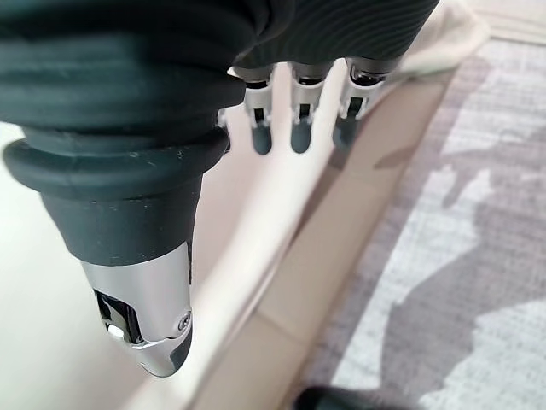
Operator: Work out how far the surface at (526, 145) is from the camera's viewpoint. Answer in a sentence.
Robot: From where the picture was taken, the surface at (526, 145) is about 60.1 cm away.
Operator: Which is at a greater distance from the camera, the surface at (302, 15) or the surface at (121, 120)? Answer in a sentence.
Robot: Of the surface at (302, 15) and the surface at (121, 120), the one sitting further away is the surface at (302, 15).
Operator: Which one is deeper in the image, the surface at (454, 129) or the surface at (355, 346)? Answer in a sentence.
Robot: Measured from the camera, the farther of the surface at (355, 346) and the surface at (454, 129) is the surface at (454, 129).
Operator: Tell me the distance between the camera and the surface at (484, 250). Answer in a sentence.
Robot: From where the picture was taken, the surface at (484, 250) is about 53.0 cm away.
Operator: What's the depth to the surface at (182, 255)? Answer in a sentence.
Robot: Along the camera's viewing axis, the surface at (182, 255) is 6.3 cm out.
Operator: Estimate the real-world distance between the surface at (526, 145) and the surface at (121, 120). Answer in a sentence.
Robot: The surface at (121, 120) lies at a distance from the surface at (526, 145) of about 84.7 cm.
